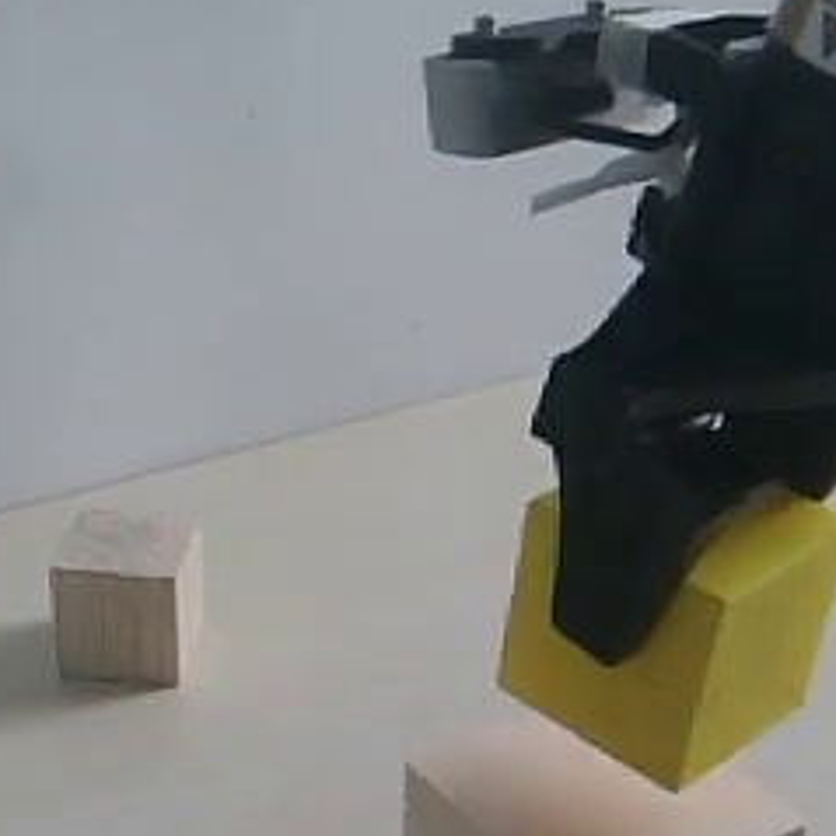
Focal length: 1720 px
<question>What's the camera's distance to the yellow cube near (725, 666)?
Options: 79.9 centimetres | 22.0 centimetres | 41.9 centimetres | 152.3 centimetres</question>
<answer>41.9 centimetres</answer>
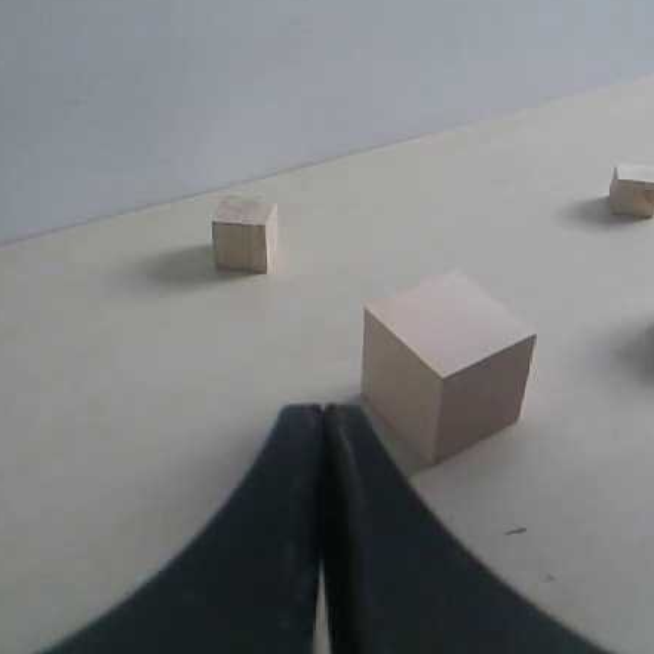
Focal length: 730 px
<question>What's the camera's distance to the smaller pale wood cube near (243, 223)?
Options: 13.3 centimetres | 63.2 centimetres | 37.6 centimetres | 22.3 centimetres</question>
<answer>63.2 centimetres</answer>
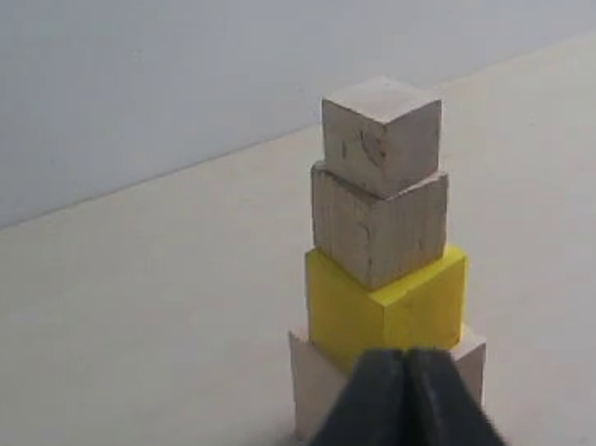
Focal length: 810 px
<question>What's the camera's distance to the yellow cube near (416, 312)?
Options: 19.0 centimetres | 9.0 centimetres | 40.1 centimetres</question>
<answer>40.1 centimetres</answer>
